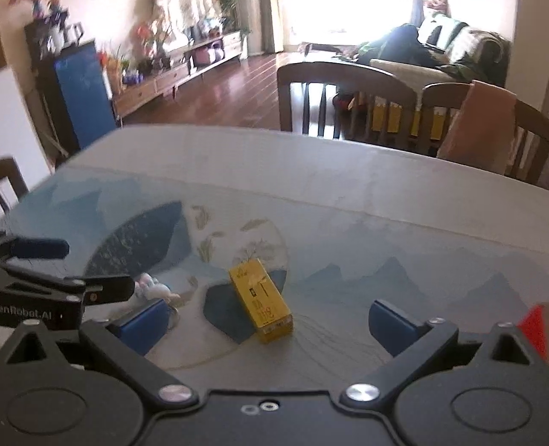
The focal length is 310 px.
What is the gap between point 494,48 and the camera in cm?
125.7

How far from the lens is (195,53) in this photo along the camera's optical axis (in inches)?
124.71

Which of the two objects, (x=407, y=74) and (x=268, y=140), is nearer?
(x=268, y=140)

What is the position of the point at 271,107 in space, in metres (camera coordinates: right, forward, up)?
(-0.021, 2.654, 1.008)

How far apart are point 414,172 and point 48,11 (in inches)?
103.63

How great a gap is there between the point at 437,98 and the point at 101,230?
0.846 m

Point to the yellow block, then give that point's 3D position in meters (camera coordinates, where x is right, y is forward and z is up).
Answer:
(262, 305), at (-0.010, 0.251, -0.067)

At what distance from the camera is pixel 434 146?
2.774ft

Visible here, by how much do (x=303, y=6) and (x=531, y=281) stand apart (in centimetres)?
475.4

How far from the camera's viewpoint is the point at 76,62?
1703 millimetres

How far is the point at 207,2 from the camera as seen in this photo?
3196mm

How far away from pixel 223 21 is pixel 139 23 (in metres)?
1.466

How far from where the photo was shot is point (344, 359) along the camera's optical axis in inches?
9.43

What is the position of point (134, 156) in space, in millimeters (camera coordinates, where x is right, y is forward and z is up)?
(-254, 531, 122)

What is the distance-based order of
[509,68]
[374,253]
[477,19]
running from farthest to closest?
[477,19] → [509,68] → [374,253]

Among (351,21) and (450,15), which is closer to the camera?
(450,15)

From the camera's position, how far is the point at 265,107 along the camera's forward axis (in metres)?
2.691

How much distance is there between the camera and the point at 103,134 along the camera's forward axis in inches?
83.44
